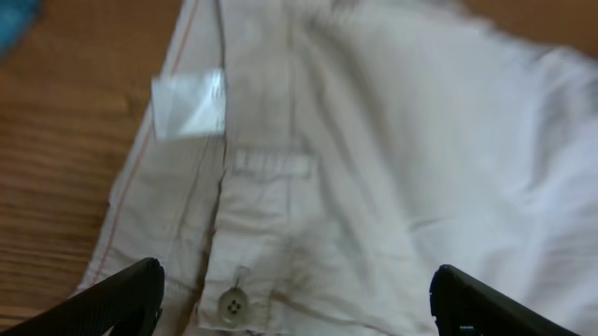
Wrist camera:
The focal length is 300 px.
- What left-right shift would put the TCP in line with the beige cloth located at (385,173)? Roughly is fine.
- Right: 2 inches
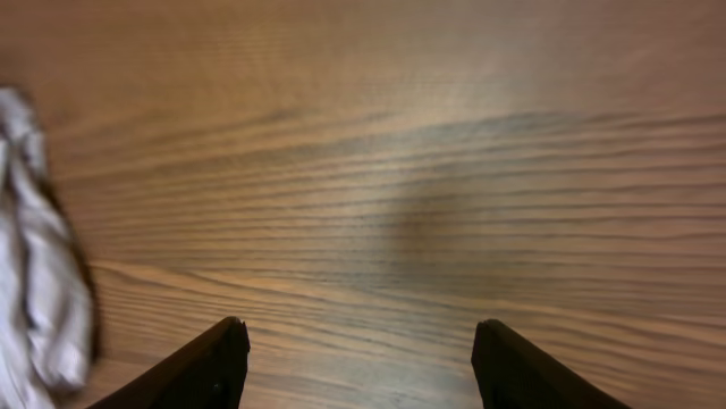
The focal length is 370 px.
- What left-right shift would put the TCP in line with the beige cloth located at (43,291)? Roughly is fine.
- Left: 11 inches
